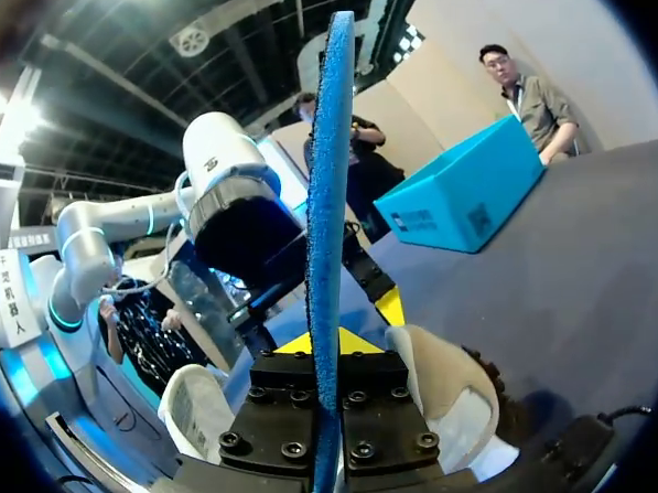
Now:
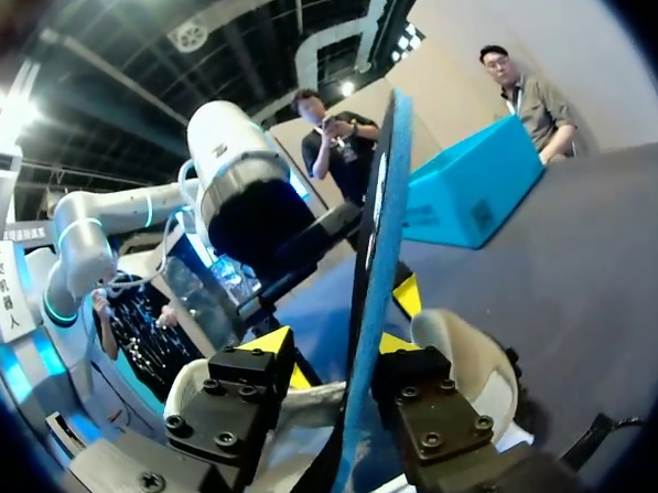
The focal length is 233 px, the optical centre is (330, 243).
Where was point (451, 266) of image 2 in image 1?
[447, 271]
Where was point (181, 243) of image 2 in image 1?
[185, 247]
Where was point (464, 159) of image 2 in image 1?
[460, 162]
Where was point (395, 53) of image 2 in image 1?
[396, 54]
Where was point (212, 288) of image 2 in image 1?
[216, 292]
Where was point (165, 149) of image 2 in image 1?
[169, 153]
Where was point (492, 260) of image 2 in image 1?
[488, 266]
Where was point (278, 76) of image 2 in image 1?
[280, 80]
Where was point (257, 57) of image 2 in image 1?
[258, 61]
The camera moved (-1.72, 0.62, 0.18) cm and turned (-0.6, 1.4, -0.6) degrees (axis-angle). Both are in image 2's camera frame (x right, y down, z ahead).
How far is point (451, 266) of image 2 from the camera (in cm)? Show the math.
Same point in image 1: (447, 271)
Lens distortion: too large to triangulate
Depth: about 34.6 cm
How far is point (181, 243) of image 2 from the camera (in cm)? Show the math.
Same point in image 1: (185, 247)
Lens distortion: too large to triangulate
Depth: about 215.8 cm
